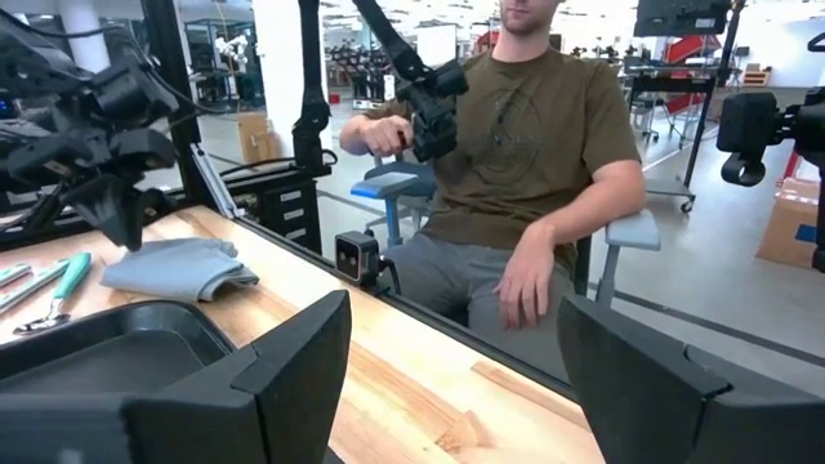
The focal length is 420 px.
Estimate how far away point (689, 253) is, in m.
2.186
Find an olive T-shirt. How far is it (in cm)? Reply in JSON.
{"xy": [543, 120], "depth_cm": 72.2}
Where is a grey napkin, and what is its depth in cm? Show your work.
Location: (178, 270)
Edge pixels: (106, 270), (250, 270)
Size in pixels = 250 − 106 = 144 px
Real size ≈ 16.2 cm
Distance from the camera = focal length × real size / size in pixels = 420 × 16.2 / 144 = 47.2 cm
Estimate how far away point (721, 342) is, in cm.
152.1
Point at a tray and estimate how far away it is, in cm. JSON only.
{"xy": [126, 349], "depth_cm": 36.5}
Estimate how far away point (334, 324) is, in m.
0.090
